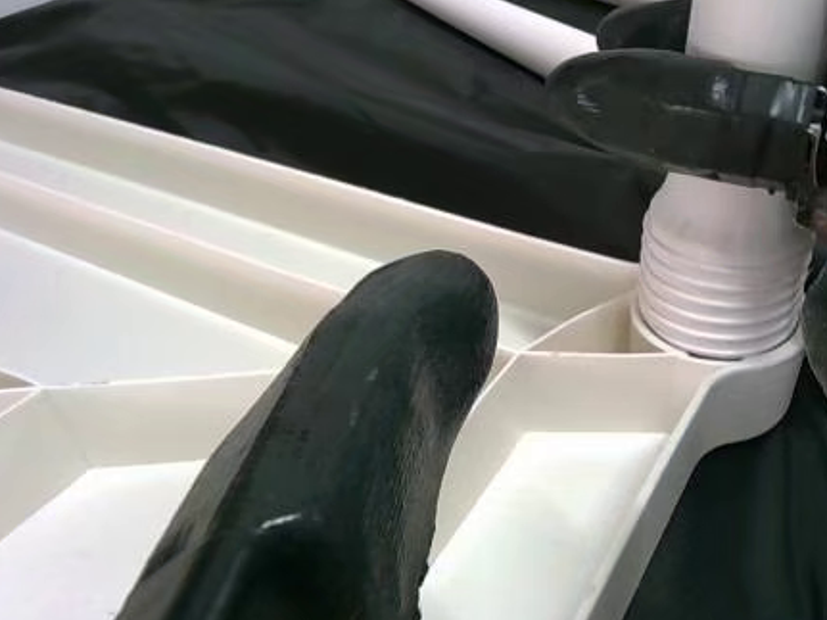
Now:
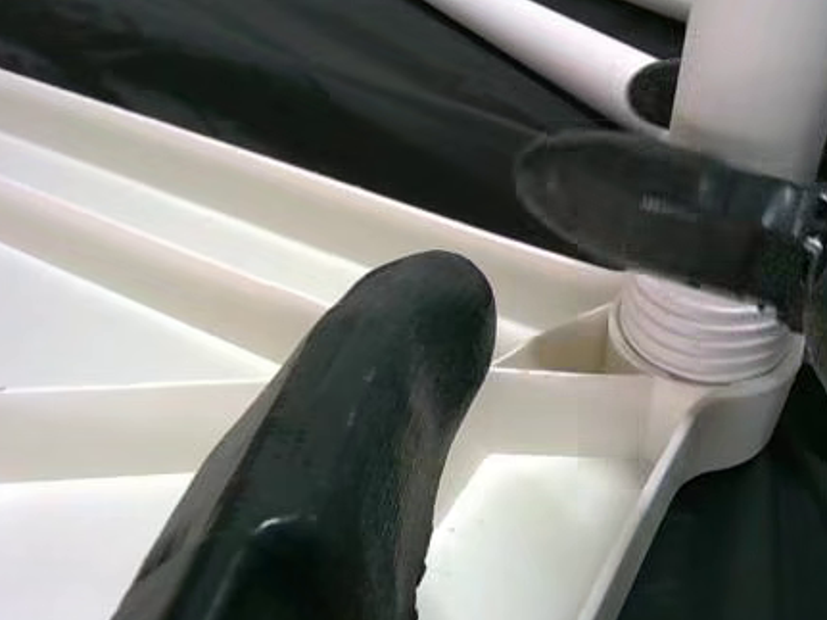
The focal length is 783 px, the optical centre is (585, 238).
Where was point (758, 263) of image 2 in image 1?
moved
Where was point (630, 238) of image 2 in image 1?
moved
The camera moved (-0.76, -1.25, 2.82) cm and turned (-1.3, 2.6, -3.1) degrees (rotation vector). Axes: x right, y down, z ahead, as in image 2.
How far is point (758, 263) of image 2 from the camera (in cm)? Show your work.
Match in image 1: it moved, so can't triangulate
Depth: about 14.8 cm
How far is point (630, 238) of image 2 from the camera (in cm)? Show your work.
Match in image 1: it moved, so can't triangulate
Depth: about 15.5 cm
